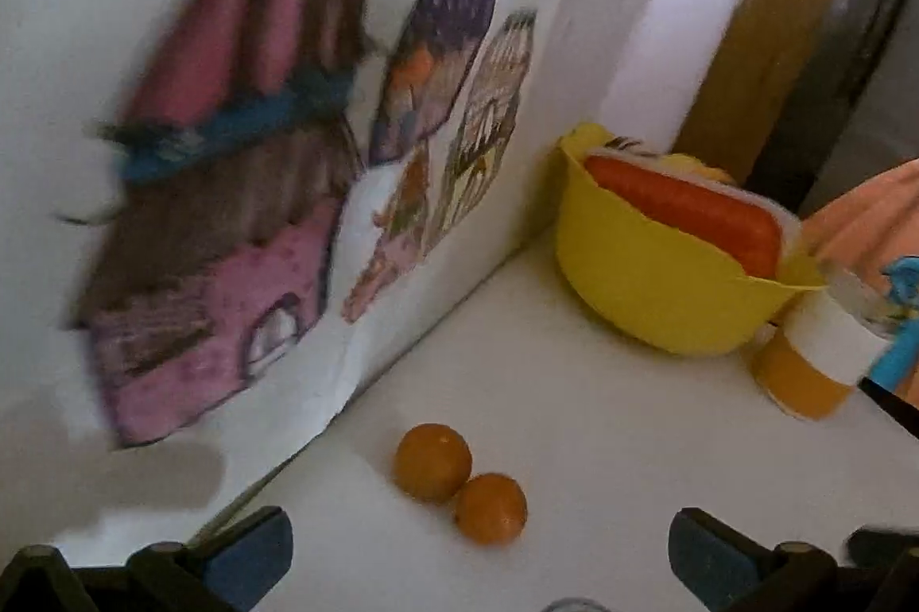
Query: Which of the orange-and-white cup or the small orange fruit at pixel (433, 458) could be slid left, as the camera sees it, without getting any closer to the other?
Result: The small orange fruit
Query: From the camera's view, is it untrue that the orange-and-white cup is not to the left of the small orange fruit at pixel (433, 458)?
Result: No
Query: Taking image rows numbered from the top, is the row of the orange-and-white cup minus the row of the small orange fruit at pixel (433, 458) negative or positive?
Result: Negative
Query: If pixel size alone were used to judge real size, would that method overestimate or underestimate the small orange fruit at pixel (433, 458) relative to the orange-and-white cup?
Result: Overestimate
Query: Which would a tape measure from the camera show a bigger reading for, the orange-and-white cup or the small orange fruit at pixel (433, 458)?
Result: The orange-and-white cup
